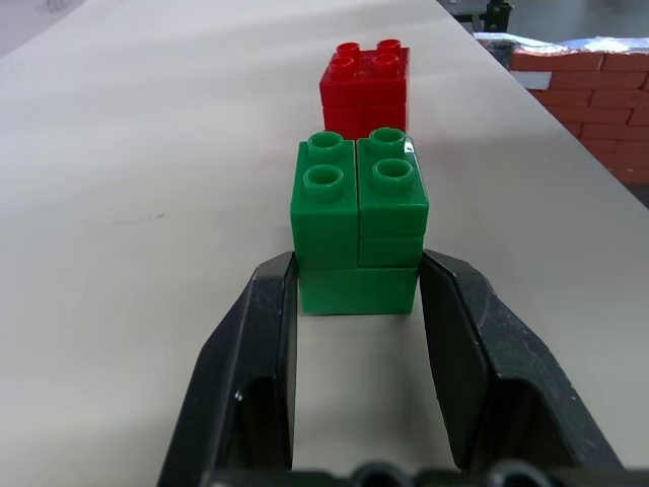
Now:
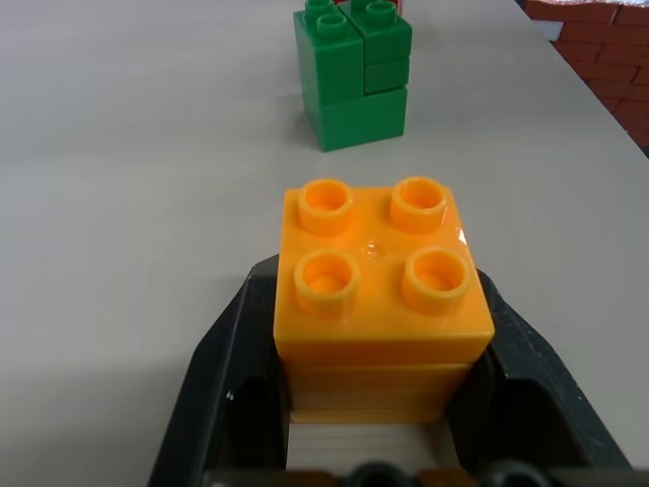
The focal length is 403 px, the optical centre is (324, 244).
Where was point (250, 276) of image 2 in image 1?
on the gripper
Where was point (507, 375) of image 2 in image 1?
on the gripper
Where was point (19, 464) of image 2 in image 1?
out of view
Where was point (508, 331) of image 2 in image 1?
on the gripper
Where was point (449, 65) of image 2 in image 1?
[460, 186]
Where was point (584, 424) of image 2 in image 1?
on the gripper
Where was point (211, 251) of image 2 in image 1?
out of view
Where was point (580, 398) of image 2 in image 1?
on the gripper
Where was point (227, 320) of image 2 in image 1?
on the gripper
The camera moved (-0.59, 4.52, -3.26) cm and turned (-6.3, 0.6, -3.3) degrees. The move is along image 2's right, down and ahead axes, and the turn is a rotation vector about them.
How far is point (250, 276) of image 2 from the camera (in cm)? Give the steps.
In image 1: it moves with the camera, so can't triangulate
Depth by eye ≈ 7.8 cm
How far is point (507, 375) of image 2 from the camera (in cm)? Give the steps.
In image 1: it moves with the camera, so can't triangulate
Depth by eye ≈ 6.0 cm
